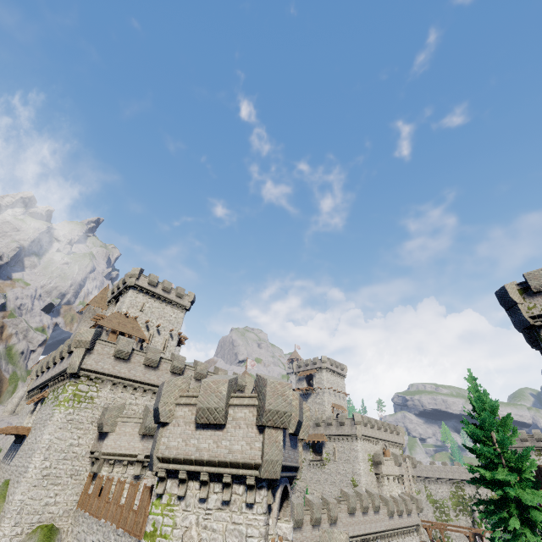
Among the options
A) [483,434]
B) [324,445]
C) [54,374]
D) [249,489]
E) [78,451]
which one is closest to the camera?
[249,489]

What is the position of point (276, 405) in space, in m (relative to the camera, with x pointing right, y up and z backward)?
(0.24, -5.80, -11.70)

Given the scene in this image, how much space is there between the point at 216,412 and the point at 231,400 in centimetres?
88

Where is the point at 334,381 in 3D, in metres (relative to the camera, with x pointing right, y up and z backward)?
(17.09, -29.54, -72.44)

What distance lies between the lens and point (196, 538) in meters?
10.2

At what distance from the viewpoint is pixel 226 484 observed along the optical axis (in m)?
10.9

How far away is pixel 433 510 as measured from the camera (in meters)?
66.2

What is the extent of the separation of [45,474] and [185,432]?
17064 millimetres

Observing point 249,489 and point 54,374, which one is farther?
point 54,374

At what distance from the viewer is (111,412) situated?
22.2 meters

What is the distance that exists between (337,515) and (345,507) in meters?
2.52

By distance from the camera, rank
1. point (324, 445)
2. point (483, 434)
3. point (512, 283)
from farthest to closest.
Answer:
point (324, 445), point (512, 283), point (483, 434)

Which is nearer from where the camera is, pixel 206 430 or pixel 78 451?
pixel 206 430

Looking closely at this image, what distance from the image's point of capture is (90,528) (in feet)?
58.5

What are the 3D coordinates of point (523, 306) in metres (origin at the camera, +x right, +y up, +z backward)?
(20.81, -2.96, -22.31)

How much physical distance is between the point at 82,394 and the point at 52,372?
320 inches

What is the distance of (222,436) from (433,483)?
85.0 m

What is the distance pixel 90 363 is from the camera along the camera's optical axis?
24359mm

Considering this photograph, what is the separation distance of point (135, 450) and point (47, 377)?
1577cm

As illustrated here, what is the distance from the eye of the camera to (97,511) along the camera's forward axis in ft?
59.4

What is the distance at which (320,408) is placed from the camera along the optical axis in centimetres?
6675

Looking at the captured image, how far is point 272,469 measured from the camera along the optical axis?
35.3 feet

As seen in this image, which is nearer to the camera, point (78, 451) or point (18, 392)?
point (78, 451)
